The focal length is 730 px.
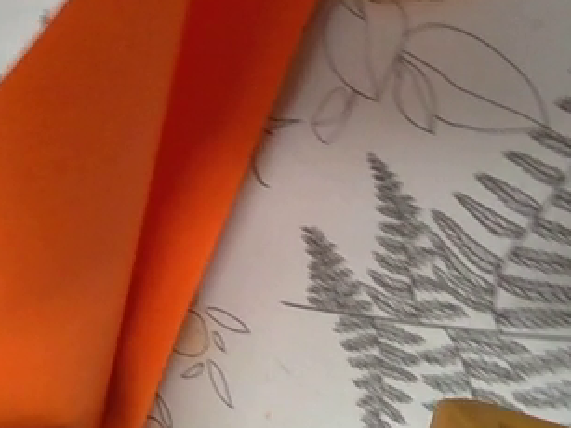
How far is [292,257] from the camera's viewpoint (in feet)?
0.460

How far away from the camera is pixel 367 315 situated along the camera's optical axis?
0.436ft

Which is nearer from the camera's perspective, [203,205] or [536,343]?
[536,343]

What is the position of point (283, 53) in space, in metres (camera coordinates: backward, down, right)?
(-0.127, -0.028, 0.000)

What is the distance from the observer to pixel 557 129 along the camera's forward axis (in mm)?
109

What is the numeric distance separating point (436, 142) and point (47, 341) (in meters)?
0.071

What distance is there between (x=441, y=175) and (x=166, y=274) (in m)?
0.059

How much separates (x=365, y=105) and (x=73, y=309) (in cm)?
5.9

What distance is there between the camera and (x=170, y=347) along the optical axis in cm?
15.4

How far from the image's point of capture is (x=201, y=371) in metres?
0.159

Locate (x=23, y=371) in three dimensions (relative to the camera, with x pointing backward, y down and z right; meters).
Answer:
(-0.120, 0.026, -0.044)

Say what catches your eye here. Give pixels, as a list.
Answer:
- paper [149,99]

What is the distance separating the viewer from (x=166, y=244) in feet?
0.477

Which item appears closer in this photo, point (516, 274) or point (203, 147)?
point (516, 274)

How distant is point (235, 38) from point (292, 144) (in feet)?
0.072

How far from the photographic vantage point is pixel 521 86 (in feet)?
0.364

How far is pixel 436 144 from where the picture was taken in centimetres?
12.0
